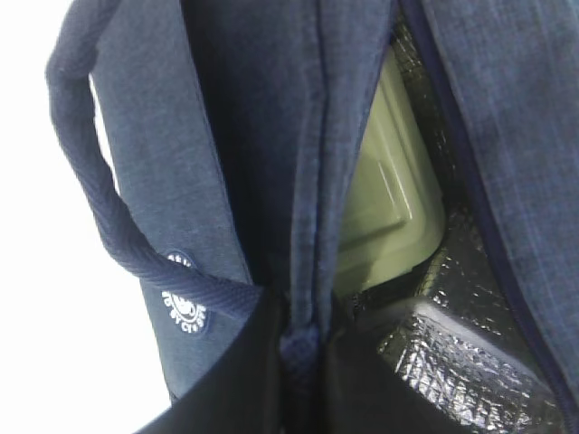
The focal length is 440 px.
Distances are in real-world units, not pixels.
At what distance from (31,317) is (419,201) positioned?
0.20 metres

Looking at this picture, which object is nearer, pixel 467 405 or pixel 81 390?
pixel 467 405

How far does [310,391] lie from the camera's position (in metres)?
0.09

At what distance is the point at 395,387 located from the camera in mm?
74

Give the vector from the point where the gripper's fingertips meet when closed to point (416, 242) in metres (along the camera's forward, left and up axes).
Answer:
(0.041, -0.043, 0.021)

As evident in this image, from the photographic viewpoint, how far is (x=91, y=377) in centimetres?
23.7

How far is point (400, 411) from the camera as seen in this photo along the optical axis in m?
0.07

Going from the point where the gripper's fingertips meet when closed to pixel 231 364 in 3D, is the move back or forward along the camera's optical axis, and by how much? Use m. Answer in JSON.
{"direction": "back", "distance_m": 0.039}

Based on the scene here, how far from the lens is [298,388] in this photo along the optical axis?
0.290ft

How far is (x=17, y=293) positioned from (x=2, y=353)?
1.18 inches

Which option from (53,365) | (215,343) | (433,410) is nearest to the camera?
(433,410)

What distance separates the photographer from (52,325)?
0.23 m

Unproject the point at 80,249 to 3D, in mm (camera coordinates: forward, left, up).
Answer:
(238, 111, -25)

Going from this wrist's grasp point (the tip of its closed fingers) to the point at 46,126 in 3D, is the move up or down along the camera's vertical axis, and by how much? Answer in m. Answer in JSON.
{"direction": "up", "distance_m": 0.076}

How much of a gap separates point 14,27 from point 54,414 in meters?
0.20

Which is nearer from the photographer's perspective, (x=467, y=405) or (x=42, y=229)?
(x=467, y=405)

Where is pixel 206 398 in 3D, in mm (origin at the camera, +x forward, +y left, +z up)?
(70, 13, -31)

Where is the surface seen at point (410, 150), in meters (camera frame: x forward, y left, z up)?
(0.157, -0.043, 0.018)

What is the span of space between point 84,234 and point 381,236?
0.16 m

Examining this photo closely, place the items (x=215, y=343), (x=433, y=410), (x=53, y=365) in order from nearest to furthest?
(x=433, y=410) < (x=215, y=343) < (x=53, y=365)

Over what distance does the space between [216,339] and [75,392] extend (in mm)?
129

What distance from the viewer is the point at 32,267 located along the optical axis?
0.756 ft

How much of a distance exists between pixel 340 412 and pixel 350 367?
0.01m

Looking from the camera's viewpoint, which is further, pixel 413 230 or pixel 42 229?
pixel 42 229

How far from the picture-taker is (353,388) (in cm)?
7.3

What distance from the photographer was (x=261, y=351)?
0.09 m

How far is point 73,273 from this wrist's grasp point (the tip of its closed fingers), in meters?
0.17
